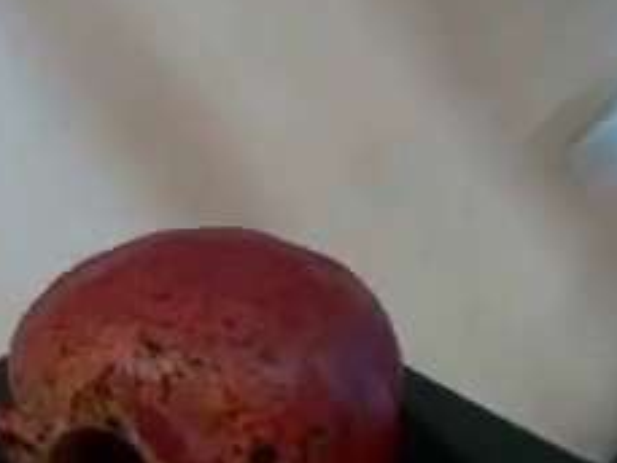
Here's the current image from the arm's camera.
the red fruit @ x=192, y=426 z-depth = 8 centimeters
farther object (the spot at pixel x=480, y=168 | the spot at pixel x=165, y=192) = the spot at pixel x=480, y=168
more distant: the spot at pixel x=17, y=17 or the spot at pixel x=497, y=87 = the spot at pixel x=497, y=87
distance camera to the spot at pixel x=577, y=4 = 33 centimeters
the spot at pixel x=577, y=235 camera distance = 32 centimeters
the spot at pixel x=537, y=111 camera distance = 32 centimeters
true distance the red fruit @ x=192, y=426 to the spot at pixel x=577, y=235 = 26 centimeters
